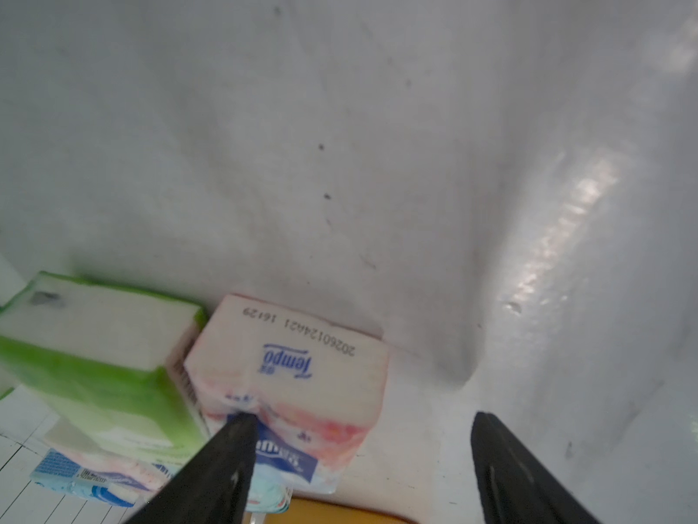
When you look at this photo, can you tell me which of the two, point 566,112 or point 200,343, is positioned farther away from the camera that took it?
Answer: point 200,343
Is point 71,488 farther from the camera than point 225,237?
Answer: yes
Of the two, point 148,305 and point 689,274, which one is farther back?
Answer: point 148,305
Depth estimate for point 362,211, please. [centimeters]
Answer: 6.6 centimeters
What is the true 3D distance from point 566,112 to point 689,274? [centimeters]
Answer: 4.7 centimeters
I want to know how far point 71,488 is from point 225,237. [centimeters]
Answer: 33.6 centimeters
